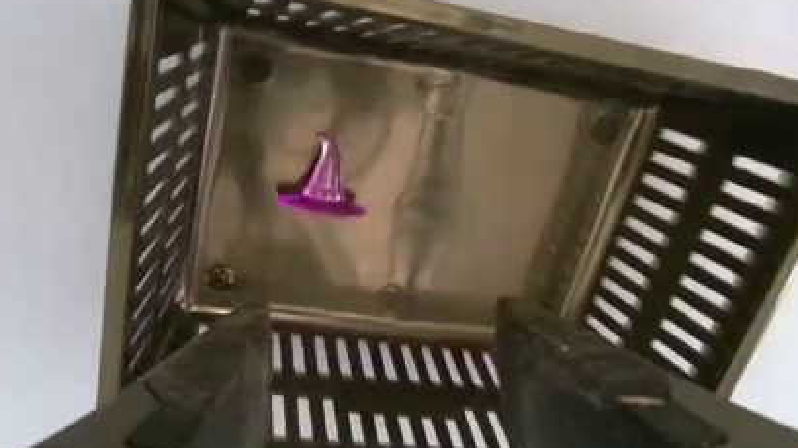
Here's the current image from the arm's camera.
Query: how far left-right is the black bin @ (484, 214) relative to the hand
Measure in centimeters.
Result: right: 3.6 cm
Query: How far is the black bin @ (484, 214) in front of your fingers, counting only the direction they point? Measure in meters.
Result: 0.080 m
